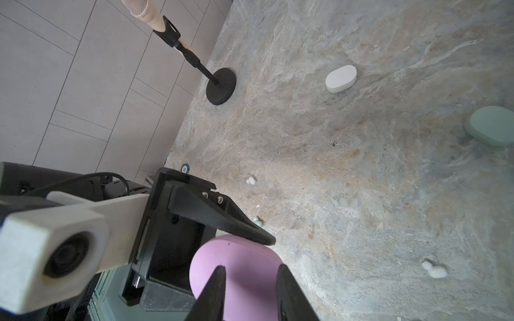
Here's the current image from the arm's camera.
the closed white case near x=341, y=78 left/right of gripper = right
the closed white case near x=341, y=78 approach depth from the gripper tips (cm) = 36
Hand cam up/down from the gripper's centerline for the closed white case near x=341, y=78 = up
